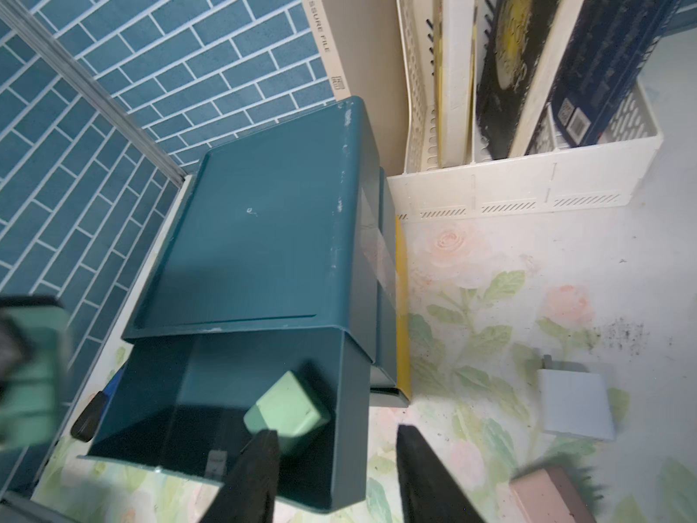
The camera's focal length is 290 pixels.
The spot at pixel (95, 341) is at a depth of 0.619 metres.
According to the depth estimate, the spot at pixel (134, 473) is 0.405 metres from the camera.
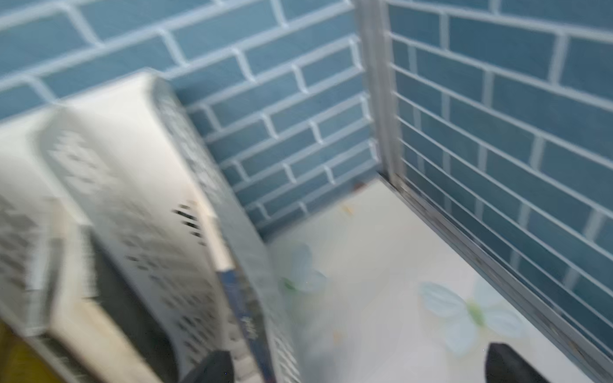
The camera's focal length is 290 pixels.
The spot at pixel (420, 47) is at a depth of 0.352 metres.
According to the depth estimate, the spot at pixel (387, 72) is 0.432 metres from the camera.
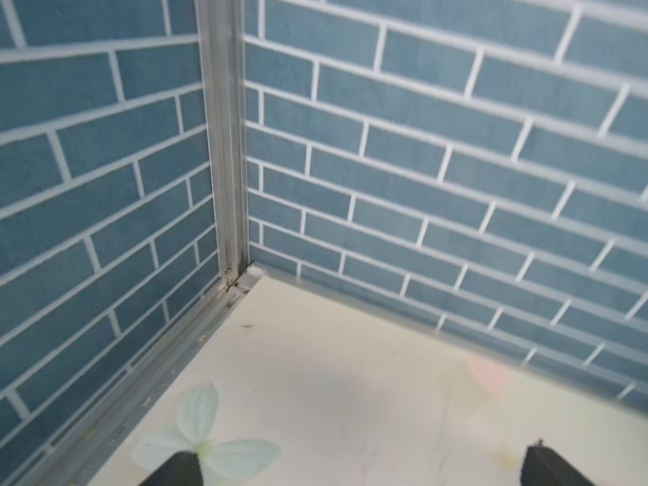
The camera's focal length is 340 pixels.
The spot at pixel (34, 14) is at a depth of 0.238 metres.
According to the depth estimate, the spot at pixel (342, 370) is 0.379 metres from the camera.
